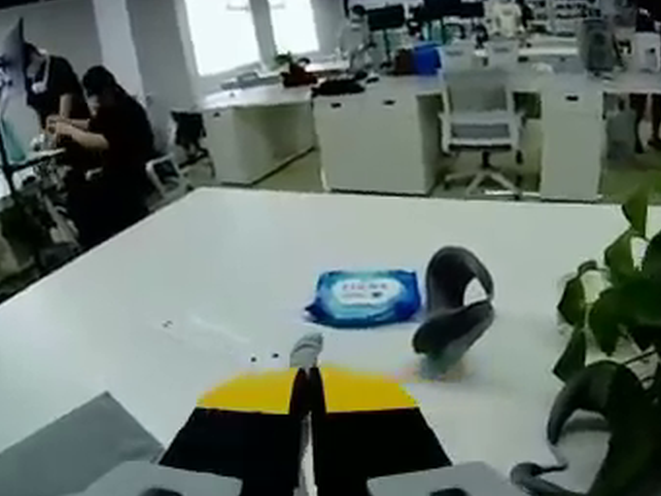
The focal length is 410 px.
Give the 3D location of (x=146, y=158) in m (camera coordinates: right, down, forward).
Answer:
(-1.059, -0.496, 2.167)

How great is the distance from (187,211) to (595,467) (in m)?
1.143

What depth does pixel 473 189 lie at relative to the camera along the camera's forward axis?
265.7cm

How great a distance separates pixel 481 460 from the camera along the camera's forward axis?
38.5 cm

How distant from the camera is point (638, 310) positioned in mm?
276

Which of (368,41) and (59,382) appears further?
(368,41)

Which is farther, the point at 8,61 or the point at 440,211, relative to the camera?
the point at 8,61

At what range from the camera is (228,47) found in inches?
205.76

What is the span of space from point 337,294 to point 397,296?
97 mm

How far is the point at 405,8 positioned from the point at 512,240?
17.847 ft

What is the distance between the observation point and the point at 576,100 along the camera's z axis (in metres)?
2.008

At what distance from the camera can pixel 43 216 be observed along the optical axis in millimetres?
2054

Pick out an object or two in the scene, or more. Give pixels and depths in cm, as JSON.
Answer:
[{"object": "blue wipes packet", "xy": [362, 296], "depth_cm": 64.9}]

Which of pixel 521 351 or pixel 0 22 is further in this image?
pixel 0 22

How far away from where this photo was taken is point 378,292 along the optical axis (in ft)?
2.133

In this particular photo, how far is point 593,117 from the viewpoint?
199.4 centimetres

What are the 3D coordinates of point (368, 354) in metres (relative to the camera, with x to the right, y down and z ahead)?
(0.054, 0.152, 0.568)

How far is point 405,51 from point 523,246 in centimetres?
307.7
